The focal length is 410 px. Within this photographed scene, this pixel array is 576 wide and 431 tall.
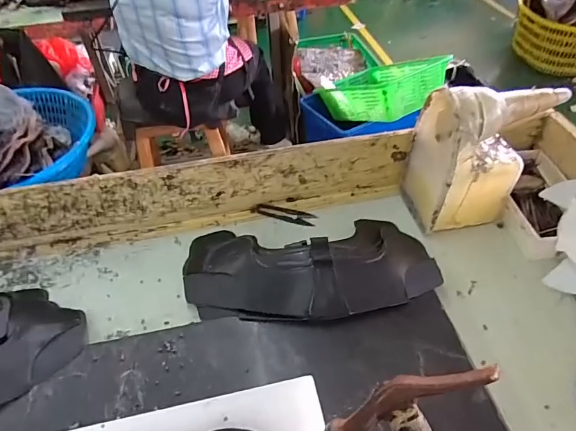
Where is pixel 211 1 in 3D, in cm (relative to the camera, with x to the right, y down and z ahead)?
(-19.7, -55.1, 105.0)

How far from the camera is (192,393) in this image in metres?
0.44

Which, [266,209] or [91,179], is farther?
[266,209]

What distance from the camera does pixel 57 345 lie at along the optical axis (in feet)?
1.61

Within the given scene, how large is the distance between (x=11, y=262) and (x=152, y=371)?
13.33 inches

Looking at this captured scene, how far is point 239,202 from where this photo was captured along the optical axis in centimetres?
66.5

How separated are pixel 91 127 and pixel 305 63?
1.19m

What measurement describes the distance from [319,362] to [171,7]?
36.63 inches

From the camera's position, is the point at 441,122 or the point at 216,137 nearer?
the point at 441,122

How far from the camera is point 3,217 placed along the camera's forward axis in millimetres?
595

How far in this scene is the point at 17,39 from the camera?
4.497ft

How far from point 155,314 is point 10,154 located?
2.792 ft

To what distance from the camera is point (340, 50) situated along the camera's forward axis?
6.981ft

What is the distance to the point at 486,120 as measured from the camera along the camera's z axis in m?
0.50

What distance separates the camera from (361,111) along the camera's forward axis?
132.7cm

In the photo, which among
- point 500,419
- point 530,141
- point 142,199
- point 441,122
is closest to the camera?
point 500,419

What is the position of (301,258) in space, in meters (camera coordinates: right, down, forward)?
(0.017, 0.055, 0.519)

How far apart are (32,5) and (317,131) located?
112.2cm

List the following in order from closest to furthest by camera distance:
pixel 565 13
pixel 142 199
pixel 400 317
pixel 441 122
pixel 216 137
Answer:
pixel 400 317, pixel 441 122, pixel 142 199, pixel 216 137, pixel 565 13

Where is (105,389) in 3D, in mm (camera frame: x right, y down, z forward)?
(-199, 190, 445)

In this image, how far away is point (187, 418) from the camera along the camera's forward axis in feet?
1.30

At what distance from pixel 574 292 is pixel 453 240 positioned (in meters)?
0.16
